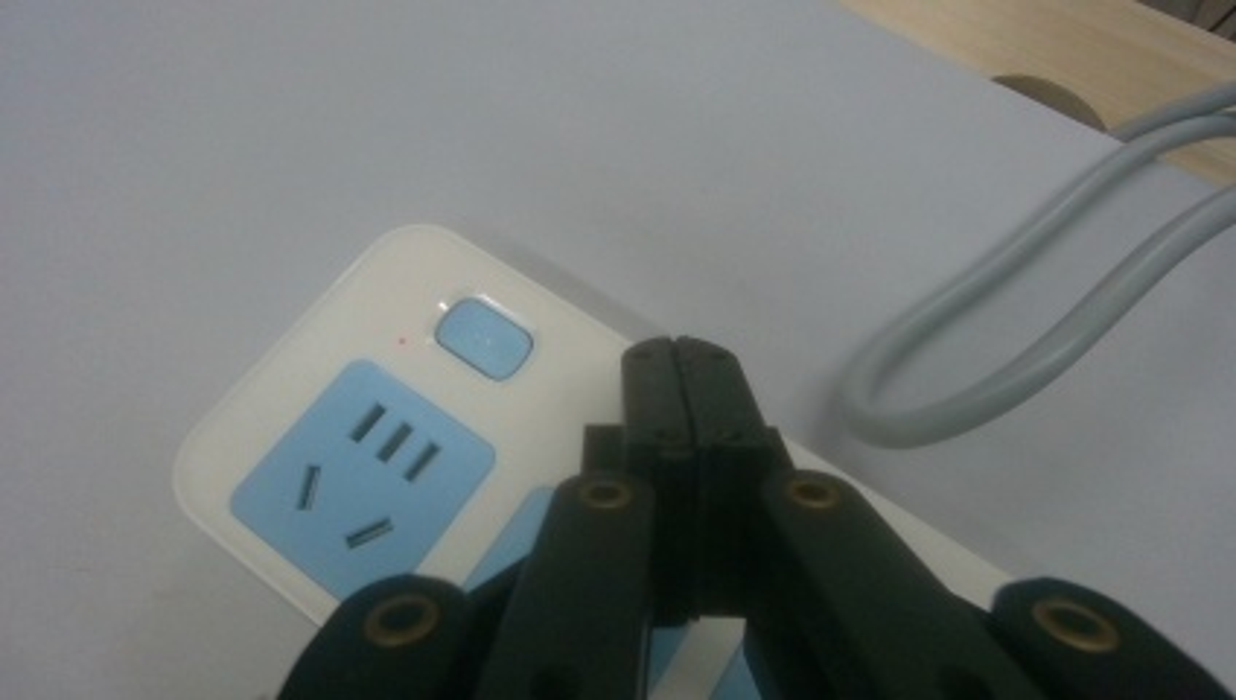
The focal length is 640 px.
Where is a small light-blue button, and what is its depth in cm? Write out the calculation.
Location: (479, 333)
Endpoints: (448, 314), (521, 363)
Apparent size = √((521 − 448)² + (363 − 314)²) = 88 px
Actual size ≈ 1.8 cm
Depth = focal length × actual size / apparent size = 640 × 1.8 / 88 = 13.1 cm
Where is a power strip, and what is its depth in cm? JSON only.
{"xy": [371, 465], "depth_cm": 11.1}
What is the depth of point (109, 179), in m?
0.167
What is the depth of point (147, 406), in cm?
14.4
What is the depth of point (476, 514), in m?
0.108
